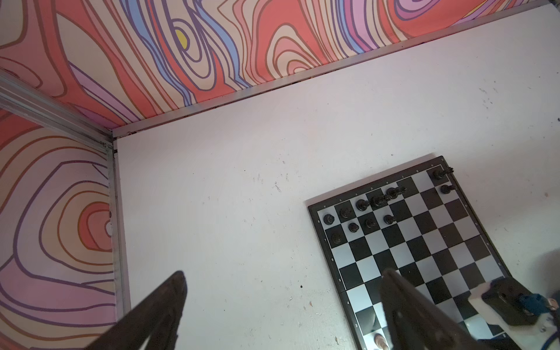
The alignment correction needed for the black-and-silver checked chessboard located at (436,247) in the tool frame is 27.2 cm to the right and 17.4 cm down.
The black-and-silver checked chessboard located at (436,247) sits 37.2 cm from the gripper's fingertips.
